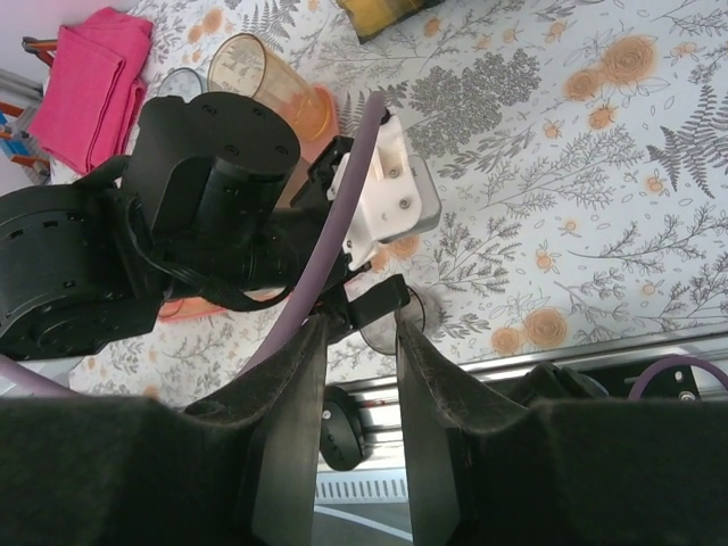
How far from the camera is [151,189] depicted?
0.664 feet

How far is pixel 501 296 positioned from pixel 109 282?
36.5cm

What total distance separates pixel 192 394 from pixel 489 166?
0.532 m

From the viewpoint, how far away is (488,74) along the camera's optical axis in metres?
0.483

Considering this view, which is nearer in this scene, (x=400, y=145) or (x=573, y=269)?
(x=400, y=145)

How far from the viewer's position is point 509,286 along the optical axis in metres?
0.462

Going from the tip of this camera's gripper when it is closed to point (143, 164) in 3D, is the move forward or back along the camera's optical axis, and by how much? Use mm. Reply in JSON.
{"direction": "forward", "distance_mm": 56}

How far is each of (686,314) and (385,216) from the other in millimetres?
311

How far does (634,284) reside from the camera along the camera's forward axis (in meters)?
0.409

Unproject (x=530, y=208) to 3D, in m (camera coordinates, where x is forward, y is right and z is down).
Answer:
(0.456, 0.168, -0.064)

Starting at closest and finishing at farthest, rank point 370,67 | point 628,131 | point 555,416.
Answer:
1. point 555,416
2. point 628,131
3. point 370,67

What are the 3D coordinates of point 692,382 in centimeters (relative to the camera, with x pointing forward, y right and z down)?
(38.0, 28.0, 9.6)

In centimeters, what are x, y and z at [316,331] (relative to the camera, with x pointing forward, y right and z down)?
(12.9, -1.4, 1.7)

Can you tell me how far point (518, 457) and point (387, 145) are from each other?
233 mm

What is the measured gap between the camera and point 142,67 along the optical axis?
767mm

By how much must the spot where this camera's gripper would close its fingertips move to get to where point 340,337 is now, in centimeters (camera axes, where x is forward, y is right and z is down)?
(19.1, -1.8, 3.1)

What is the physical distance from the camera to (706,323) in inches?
15.05

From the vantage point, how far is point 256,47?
459 millimetres

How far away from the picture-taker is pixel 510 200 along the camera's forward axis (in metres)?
0.466

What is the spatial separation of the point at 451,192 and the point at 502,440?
0.471 metres

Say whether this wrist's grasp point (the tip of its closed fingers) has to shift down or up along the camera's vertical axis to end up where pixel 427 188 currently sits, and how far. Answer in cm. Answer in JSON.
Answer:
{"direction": "up", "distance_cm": 6.6}

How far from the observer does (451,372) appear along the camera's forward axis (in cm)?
9.7

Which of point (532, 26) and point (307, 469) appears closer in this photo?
point (307, 469)

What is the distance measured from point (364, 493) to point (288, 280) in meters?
0.360

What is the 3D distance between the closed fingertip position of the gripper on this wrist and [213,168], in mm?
104

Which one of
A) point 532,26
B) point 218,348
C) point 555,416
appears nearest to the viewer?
point 555,416
